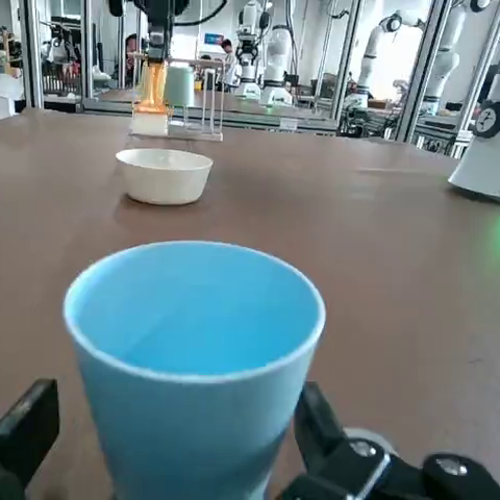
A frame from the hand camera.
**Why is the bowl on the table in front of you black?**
The bowl isn't black; it's white or cream.

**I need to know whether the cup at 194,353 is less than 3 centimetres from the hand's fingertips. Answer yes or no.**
Yes

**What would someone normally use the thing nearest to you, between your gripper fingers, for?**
It is normally used for holding drinks.

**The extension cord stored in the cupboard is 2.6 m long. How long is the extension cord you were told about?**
2.6 m

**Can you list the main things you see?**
A cup, a bowl, a wire rack, a brown table and robot arms.

